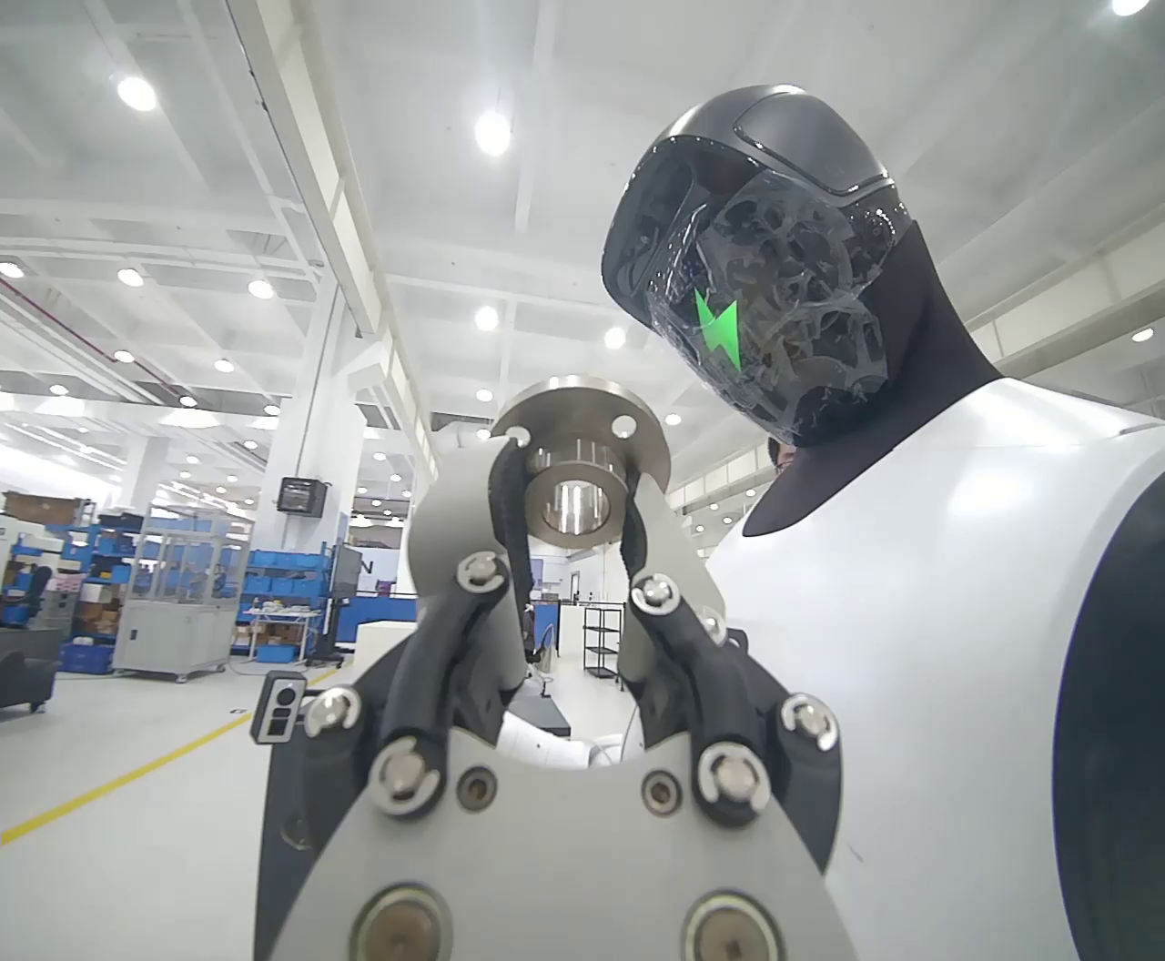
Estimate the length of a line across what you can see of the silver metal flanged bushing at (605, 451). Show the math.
Actual size ≈ 3.8 cm
Opposite edges: (533, 478), (662, 430)
Size in the image = √((662 − 533)² + (478 − 430)²) = 138 px
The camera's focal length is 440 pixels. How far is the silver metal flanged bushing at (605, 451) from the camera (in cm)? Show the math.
Distance = focal length × actual size ÷ size in the image = 440 × 3.8 ÷ 138 = 12.1 cm
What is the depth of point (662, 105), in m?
3.44
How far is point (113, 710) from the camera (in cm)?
337.4
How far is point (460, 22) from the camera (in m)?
2.95
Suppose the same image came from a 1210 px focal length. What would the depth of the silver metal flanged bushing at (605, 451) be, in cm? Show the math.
Distance = focal length × actual size ÷ size in the image = 1210 × 3.8 ÷ 138 = 33.3 cm
